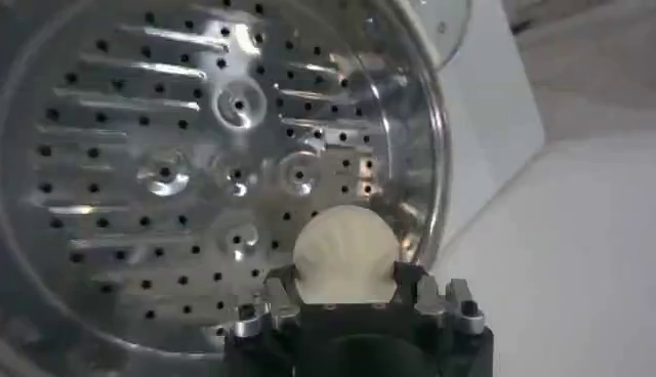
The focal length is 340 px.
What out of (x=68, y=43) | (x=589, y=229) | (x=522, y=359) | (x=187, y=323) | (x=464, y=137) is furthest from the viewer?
(x=464, y=137)

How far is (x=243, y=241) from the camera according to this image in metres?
0.264

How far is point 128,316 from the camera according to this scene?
0.231m

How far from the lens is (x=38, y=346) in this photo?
192 millimetres

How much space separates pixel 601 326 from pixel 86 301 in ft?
1.517

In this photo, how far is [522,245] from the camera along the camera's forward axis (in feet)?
1.585

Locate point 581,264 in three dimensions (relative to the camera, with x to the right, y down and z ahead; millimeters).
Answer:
(312, 88, 409)

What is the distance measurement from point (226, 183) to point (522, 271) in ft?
1.323

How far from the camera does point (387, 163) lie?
304 millimetres

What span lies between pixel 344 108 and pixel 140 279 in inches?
8.10

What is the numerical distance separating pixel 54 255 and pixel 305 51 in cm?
22.7

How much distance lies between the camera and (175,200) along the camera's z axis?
0.238 m

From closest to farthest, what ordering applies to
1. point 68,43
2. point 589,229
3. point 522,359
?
point 68,43, point 522,359, point 589,229

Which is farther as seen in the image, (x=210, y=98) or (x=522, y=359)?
(x=522, y=359)

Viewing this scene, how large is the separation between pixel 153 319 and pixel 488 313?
37.9cm

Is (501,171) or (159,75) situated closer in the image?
(159,75)

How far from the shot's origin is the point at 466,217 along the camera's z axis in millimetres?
572

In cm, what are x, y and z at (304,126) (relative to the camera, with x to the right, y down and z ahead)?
(-2.1, -5.5, 27.6)

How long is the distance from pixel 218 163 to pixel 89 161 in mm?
80

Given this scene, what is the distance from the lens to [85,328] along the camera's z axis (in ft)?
0.714

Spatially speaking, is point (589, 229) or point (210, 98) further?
point (589, 229)

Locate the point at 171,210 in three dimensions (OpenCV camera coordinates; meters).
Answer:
(-0.114, 0.012, 0.238)

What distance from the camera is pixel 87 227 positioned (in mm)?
215
